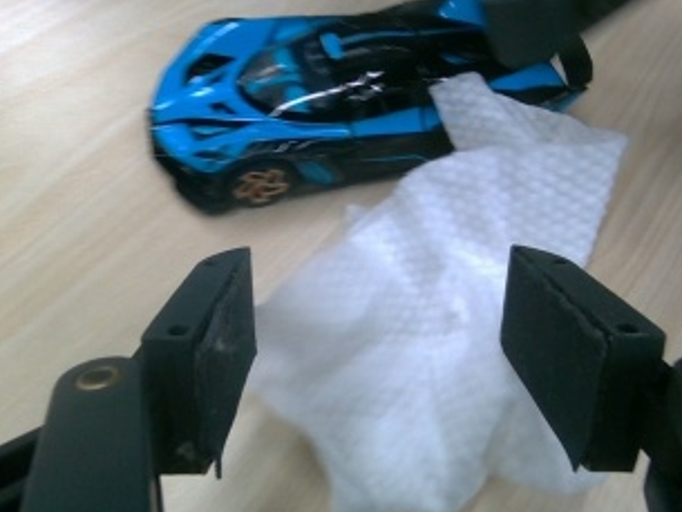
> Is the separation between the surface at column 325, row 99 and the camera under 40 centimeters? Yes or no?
Yes.
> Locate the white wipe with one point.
column 441, row 329
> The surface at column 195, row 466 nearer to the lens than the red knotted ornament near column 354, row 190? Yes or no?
Not in frame.
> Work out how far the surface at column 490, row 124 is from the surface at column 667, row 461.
11.6 centimeters.
